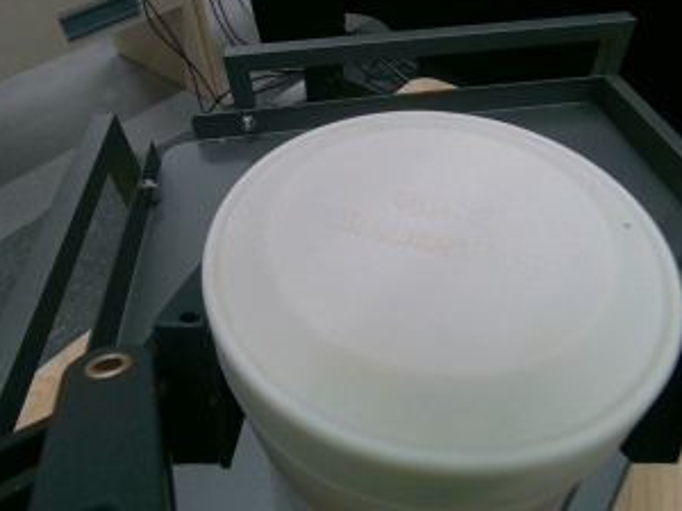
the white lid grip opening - 71 mm
